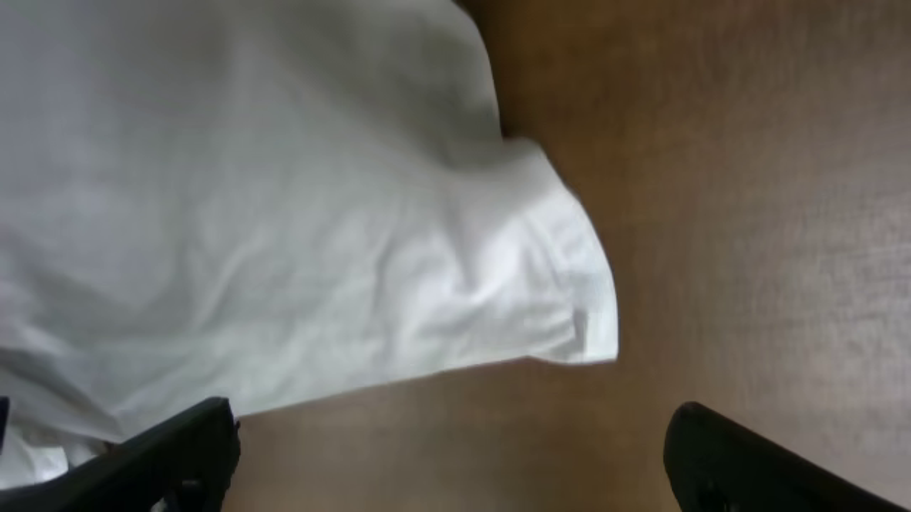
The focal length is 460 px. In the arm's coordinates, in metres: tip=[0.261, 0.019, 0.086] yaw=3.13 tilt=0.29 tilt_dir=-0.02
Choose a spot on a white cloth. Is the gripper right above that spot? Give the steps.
White cloth: at (289, 241)
Going straight down, the gripper lands at: (520, 254)
Offset right in the image: about -0.105 m
Offset up in the image: about -0.010 m (as if seen from straight overhead; perspective puts the point's pixel above the landing spot)
Image right, in the arm's axes = (cos(yaw), sin(yaw)) = (cos(3.13), sin(3.13)) = (-1.000, 0.012)
Image up, in the arm's axes = (-sin(yaw), cos(yaw)) = (-0.012, -1.000)
Move = offset right * image right + offset up * image up = -0.105 * (-1.000, 0.012) + (-0.010) * (-0.012, -1.000) = (0.105, 0.009) m
Target = tip + move = (0.261, 0.019) + (0.105, 0.009) = (0.366, 0.028) m
Length of the move = sqrt(0.105^2 + 0.009^2) = 0.105 m
Lined up (within 0.02 m)? 0.105 >= 0.02, so no
